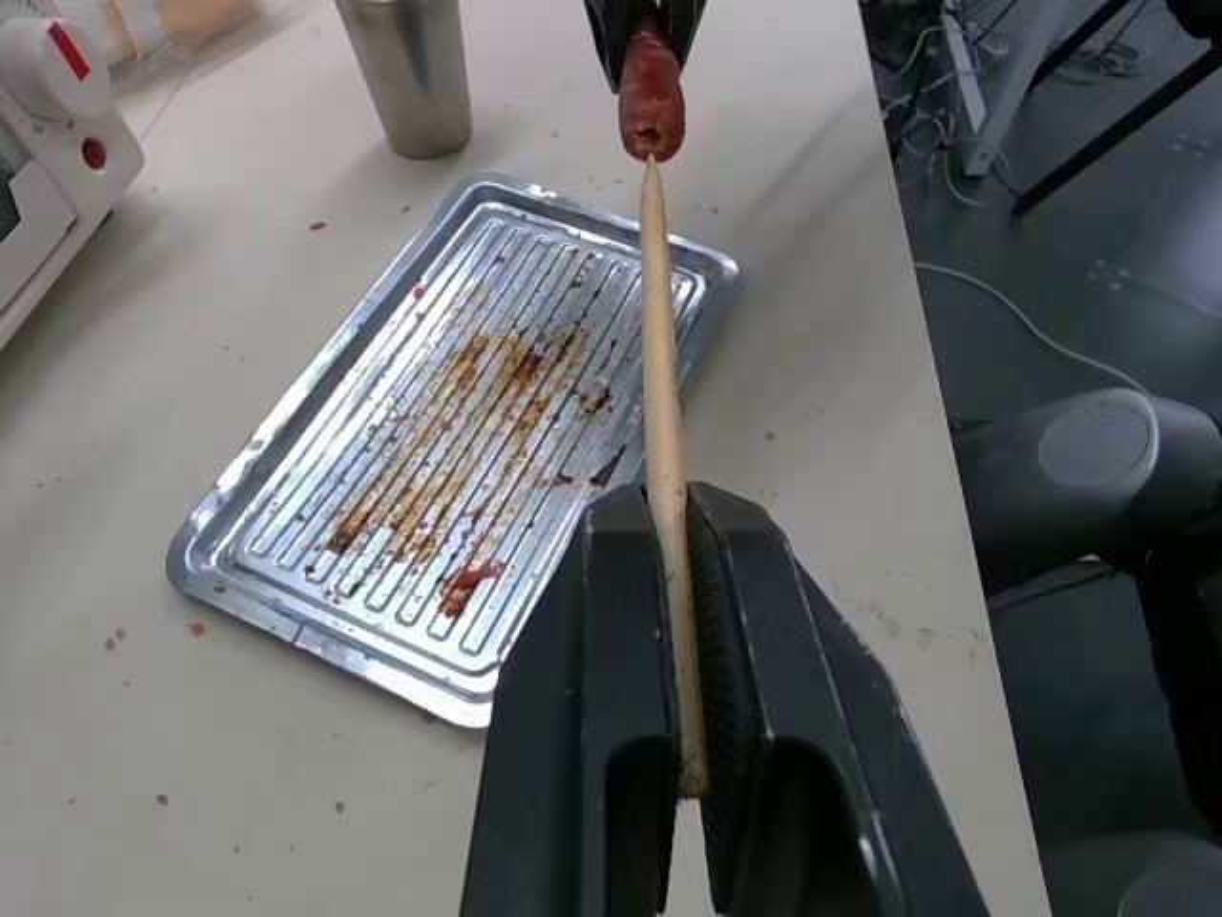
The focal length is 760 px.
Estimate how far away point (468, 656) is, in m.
0.228
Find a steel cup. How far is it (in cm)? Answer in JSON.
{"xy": [405, 65], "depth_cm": 34.1}
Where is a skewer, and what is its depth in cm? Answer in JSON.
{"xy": [653, 325], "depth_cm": 12.4}
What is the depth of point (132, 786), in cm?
21.7
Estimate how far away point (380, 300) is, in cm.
31.0
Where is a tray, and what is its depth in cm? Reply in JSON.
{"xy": [346, 595], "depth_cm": 24.3}
